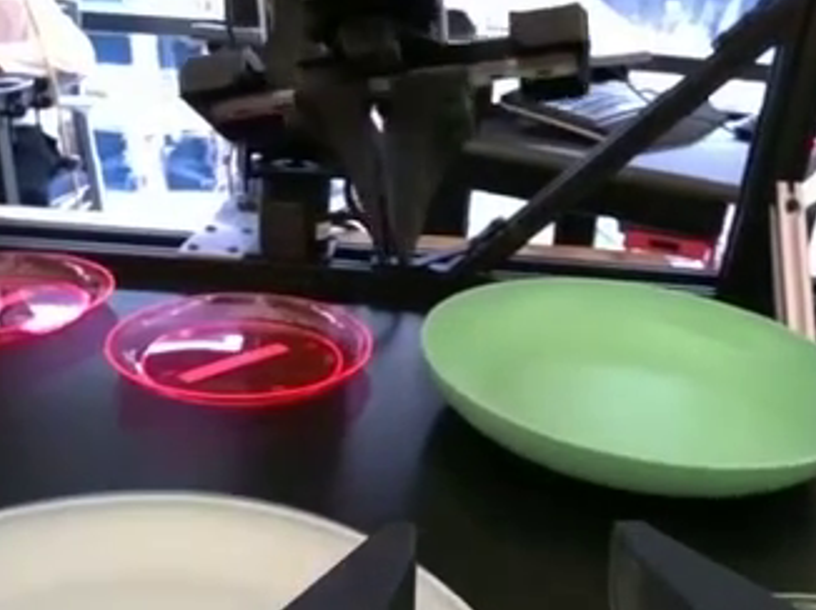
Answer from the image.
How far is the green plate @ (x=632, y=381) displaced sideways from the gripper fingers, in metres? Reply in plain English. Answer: 0.112 m to the right or so.
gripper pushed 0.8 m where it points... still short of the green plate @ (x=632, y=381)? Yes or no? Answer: No.
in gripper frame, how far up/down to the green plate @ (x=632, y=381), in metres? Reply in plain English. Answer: It's 0.100 m down in the gripper's frame.
